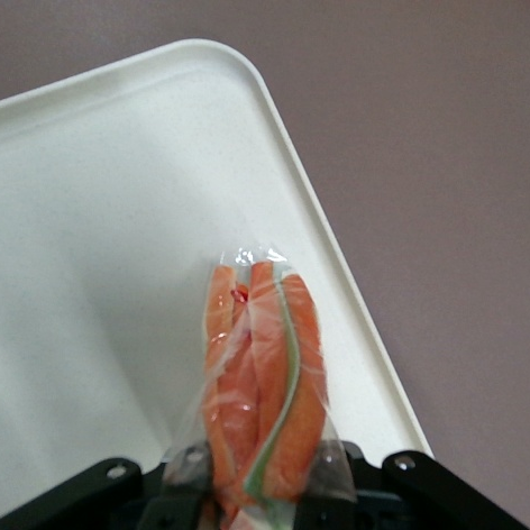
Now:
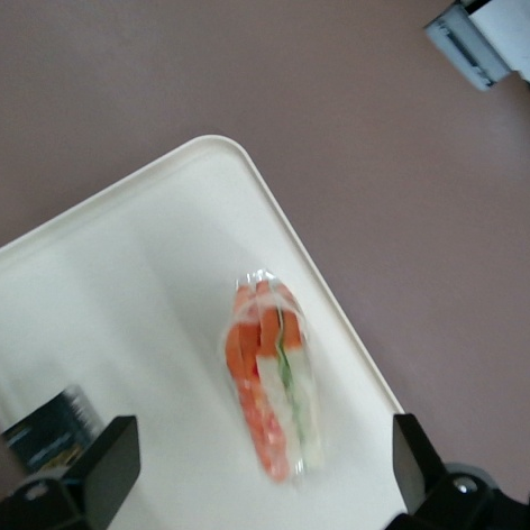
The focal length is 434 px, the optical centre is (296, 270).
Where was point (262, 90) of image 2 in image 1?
out of view
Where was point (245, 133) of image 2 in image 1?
[260, 50]
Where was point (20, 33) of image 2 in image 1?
out of view
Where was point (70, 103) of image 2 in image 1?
out of view
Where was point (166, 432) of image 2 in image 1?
hidden
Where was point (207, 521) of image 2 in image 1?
out of view
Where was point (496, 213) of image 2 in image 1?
out of view
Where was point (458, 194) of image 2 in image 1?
out of view
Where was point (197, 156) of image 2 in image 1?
[179, 72]
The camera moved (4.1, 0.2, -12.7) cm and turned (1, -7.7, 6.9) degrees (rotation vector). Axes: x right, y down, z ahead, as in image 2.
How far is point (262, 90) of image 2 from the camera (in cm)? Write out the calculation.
Same point in image 1: out of view, so can't triangulate
Estimated depth ≈ 36.9 cm
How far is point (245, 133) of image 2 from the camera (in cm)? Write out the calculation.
Same point in image 1: (260, 50)
Lens distortion: small
With the camera's turn undone = (260, 50) rotated by (-1, 7.7, -6.9) degrees = (293, 63)
Disparity in y = 63 - 133 = -70 px
Pixels from centre = 63 - 270 = -207 px
Depth = (focal length · move down - pixels from centre · move ahead) / disparity = (434 · 0.2 - (-207) · (-12.7)) / (-70) = (86.8 - 2628.9) / (-70) = -2542.1 / (-70) = 36.3 cm
